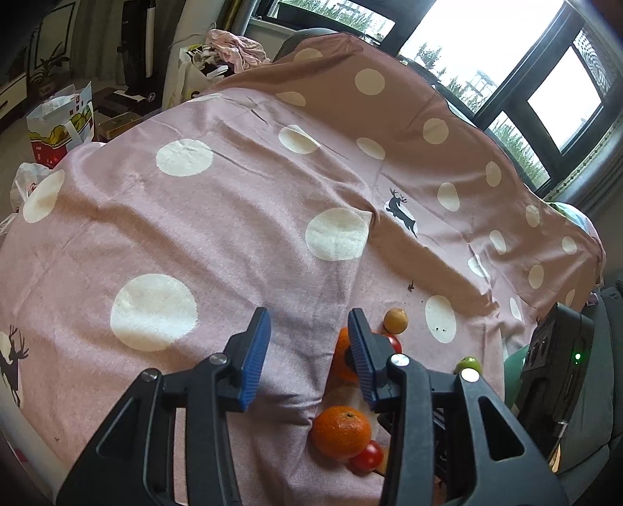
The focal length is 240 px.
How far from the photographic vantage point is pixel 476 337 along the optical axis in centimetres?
27.7

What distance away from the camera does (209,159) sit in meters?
0.246

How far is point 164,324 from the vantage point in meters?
0.143

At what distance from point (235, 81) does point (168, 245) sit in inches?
17.18

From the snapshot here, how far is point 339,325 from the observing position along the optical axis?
0.176 m

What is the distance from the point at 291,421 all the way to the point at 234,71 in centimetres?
62.7

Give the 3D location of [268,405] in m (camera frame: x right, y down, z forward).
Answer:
(-0.027, 0.095, 0.127)

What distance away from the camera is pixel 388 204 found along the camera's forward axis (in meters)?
0.362

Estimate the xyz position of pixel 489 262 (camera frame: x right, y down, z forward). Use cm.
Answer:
(40.5, 1.8, 43.6)

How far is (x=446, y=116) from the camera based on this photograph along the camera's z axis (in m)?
0.436

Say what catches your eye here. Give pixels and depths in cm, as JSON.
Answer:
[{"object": "cloth", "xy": [218, 234], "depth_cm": 20.6}]

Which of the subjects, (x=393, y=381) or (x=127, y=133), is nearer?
(x=393, y=381)

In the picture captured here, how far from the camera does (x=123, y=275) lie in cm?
14.5

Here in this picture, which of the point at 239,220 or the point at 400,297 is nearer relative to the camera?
the point at 239,220

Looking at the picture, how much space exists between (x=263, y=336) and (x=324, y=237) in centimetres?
15.2

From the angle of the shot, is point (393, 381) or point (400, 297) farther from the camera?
point (400, 297)

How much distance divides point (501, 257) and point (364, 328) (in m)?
0.586

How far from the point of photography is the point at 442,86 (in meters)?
0.876
